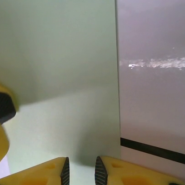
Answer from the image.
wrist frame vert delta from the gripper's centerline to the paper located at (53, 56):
Up by 0.050 metres.
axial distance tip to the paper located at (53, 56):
0.028 metres.
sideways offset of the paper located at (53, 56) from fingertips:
Left by 0.017 metres.
